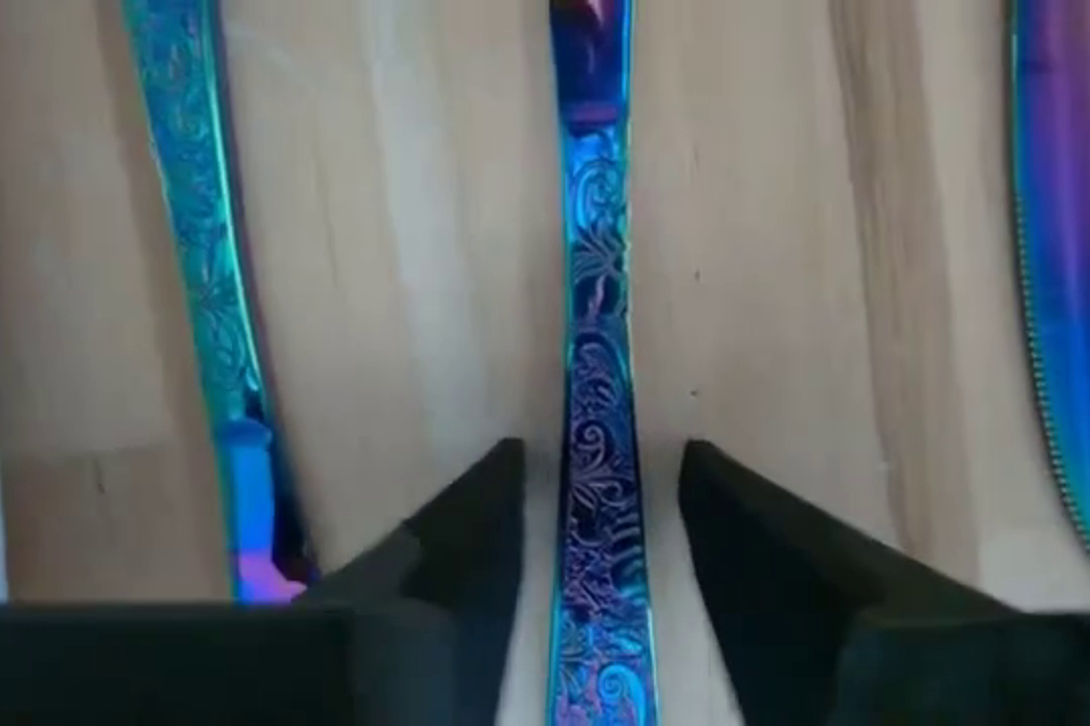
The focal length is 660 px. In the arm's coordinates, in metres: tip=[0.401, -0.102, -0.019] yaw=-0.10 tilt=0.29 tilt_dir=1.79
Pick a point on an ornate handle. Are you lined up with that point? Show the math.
Ornate handle: pixel (596, 303)
Spot straight below the gripper: (614, 475)
Offset right in the picture: about -0.003 m
Offset up in the picture: about 0.029 m
Picture right, in the arm's axes = (cos(yaw), sin(yaw)) = (cos(-0.10), sin(-0.10)) = (0.995, -0.100)
Picture up, in the arm's axes = (-sin(yaw), cos(yaw)) = (0.100, 0.995)
Move = offset right * picture right + offset up * picture up = -0.003 * (0.995, -0.100) + 0.029 * (0.100, 0.995) = (0.000, 0.029) m
Target = tip + move = (0.401, -0.102) + (0.000, 0.029) = (0.401, -0.073) m
Length of the move = sqrt(0.000^2 + 0.029^2) = 0.029 m
Lined up (within 0.02 m)? 0.029 >= 0.02, so no
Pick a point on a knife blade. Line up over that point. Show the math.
Knife blade: pixel (1086, 303)
Spot straight below the gripper: (614, 475)
Offset right in the picture: about 0.069 m
Offset up in the picture: about 0.029 m
Picture right, in the arm's axes = (cos(yaw), sin(yaw)) = (cos(-0.10), sin(-0.10)) = (0.995, -0.100)
Picture up, in the arm's axes = (-sin(yaw), cos(yaw)) = (0.100, 0.995)
Move = offset right * picture right + offset up * picture up = 0.069 * (0.995, -0.100) + 0.029 * (0.100, 0.995) = (0.072, 0.022) m
Target = tip + move = (0.401, -0.102) + (0.072, 0.022) = (0.473, -0.080) m
Length of the move = sqrt(0.072^2 + 0.022^2) = 0.075 m
Lined up before moving (within 0.02 m)? 0.075 >= 0.02, so no
